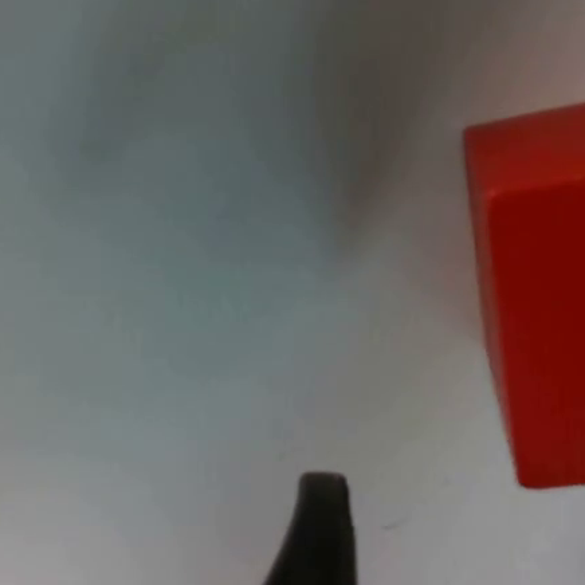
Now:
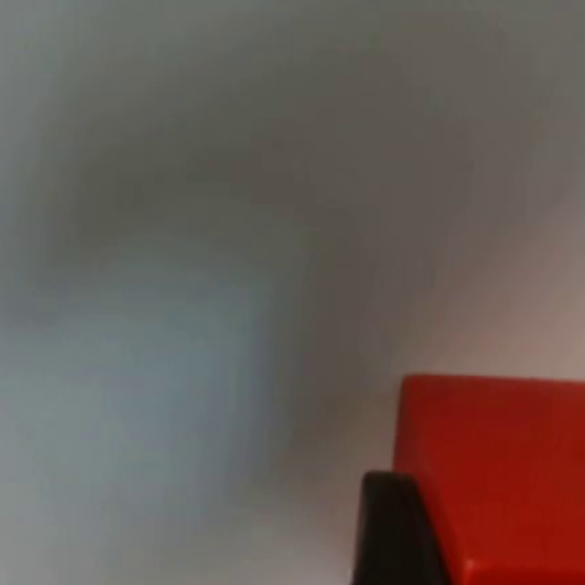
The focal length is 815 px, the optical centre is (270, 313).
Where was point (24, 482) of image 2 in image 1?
[117, 286]
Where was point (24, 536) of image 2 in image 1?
[121, 330]
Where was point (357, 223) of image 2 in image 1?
[350, 45]
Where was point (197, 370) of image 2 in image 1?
[238, 184]
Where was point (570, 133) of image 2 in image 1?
out of view
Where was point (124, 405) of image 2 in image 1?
[185, 217]
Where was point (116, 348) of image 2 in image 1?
[174, 170]
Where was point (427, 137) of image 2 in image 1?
out of view
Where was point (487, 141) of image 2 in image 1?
out of view
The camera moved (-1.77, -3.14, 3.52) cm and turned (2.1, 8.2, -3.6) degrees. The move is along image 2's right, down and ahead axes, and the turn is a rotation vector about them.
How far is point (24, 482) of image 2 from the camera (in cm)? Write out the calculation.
In image 1: (117, 286)
Lens distortion: small
Corrected for the turn = (117, 286) rotated by (-2.1, -8.2, 3.6) degrees = (-7, 302)
Disparity in y = 302 − 482 = -180 px
Pixels from centre = 302 − 313 = -11 px
Depth = (focal length × move down − pixels from centre × move ahead) / disparity = (815 × (-3.14) − (-11) × 3.52) / (-180) = (-2559.1 − (-38.72)) / (-180) = -2520.38 / (-180) = 14.0 cm
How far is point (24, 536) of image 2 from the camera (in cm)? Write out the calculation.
In image 1: (121, 330)
Lens distortion: small
Corrected for the turn = (121, 330) rotated by (-2.1, -8.2, 3.6) degrees = (-6, 348)
Disparity in y = 348 − 536 = -188 px
Pixels from centre = 348 − 313 = 35 px
Depth = (focal length × move down − pixels from centre × move ahead) / disparity = (815 × (-3.14) − 35 × 3.52) / (-188) = (-2559.1 − 123.2) / (-188) = -2682.3 / (-188) = 14.3 cm
